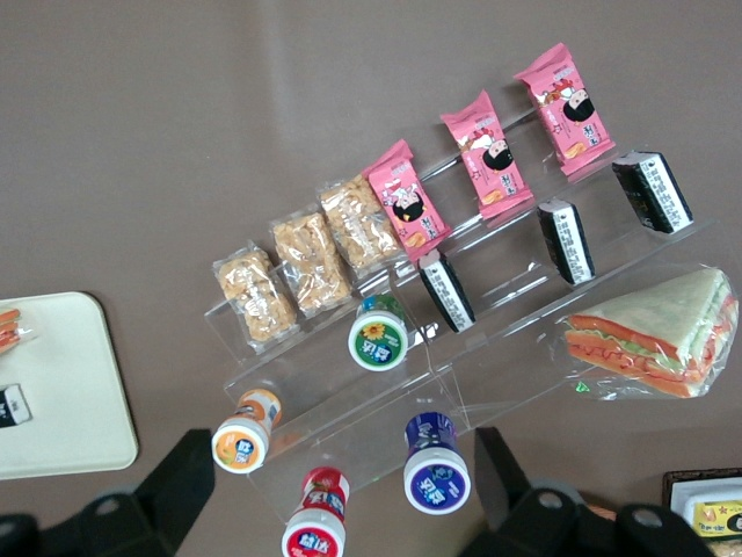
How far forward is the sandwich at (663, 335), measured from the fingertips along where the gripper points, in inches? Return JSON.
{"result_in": 6.9}
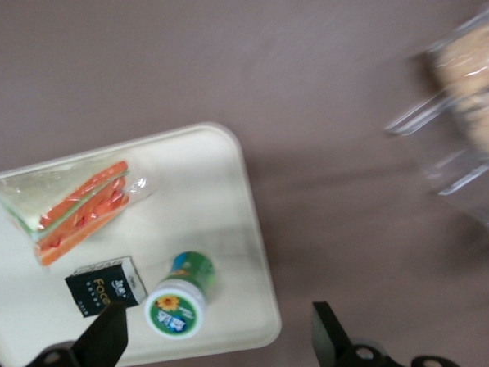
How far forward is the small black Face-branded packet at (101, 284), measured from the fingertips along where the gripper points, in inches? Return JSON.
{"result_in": 7.3}
